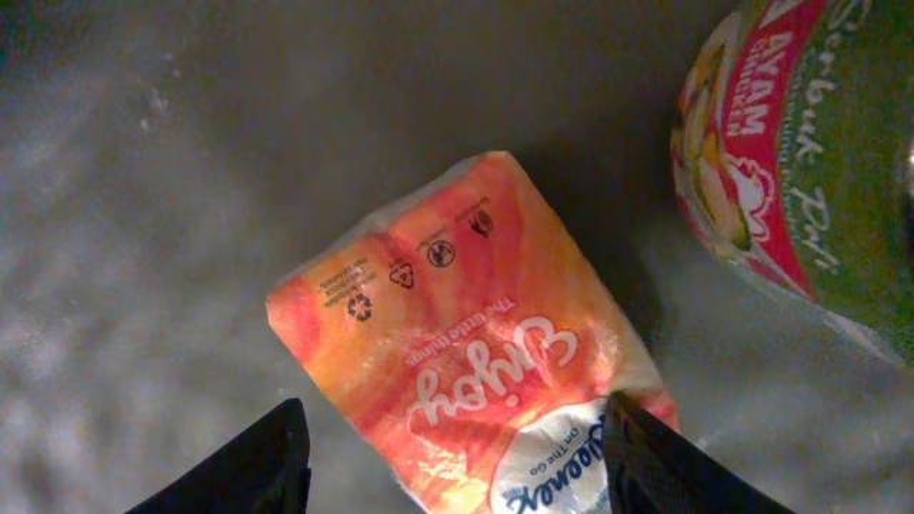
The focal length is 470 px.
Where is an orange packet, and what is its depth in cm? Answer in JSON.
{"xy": [449, 321], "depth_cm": 8.5}
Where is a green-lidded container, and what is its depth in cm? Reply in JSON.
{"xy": [794, 127], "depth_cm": 5.5}
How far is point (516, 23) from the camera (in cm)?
9.6
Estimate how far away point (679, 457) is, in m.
0.071
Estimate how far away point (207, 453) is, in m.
0.125
